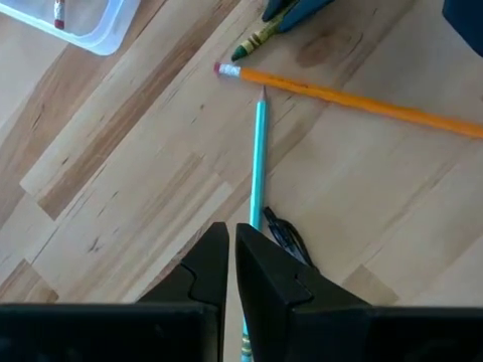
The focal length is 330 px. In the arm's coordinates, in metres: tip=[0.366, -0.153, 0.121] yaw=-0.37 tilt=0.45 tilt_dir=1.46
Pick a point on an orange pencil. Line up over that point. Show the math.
Orange pencil: pixel (406, 114)
Spot straight below the gripper: (242, 225)
Gap right in the image ≈ 0.106 m
Gap up in the image ≈ 0.072 m
Image right, in the arm's axes = (cos(yaw), sin(yaw)) = (cos(-0.37), sin(-0.37)) = (0.932, -0.362)
Image up, in the arm's axes = (-sin(yaw), cos(yaw)) = (0.362, 0.932)
Move = gap right · image right + gap up · image up = 0.106 · (0.932, -0.362) + 0.072 · (0.362, 0.932) = (0.125, 0.029) m
Goal = tip + move = (0.366, -0.153) + (0.125, 0.029) = (0.491, -0.124) m
Length of the move = √(0.125² + 0.029²) = 0.128 m
Lined up to begin with (within 0.02 m)? 0.128 ≥ 0.02, so no
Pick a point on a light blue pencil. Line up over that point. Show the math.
Light blue pencil: pixel (262, 105)
Spot straight below the gripper: (242, 225)
Gap right in the image ≈ 0.014 m
Gap up in the image ≈ 0.083 m
Image right, in the arm's axes = (cos(yaw), sin(yaw)) = (cos(-0.37), sin(-0.37)) = (0.932, -0.362)
Image up, in the arm's axes = (-sin(yaw), cos(yaw)) = (0.362, 0.932)
Move = gap right · image right + gap up · image up = 0.014 · (0.932, -0.362) + 0.083 · (0.362, 0.932) = (0.043, 0.072) m
Goal = tip + move = (0.366, -0.153) + (0.043, 0.072) = (0.409, -0.081) m
Length of the move = √(0.043² + 0.072²) = 0.084 m
Lined up to begin with (within 0.02 m)? 0.084 ≥ 0.02, so no
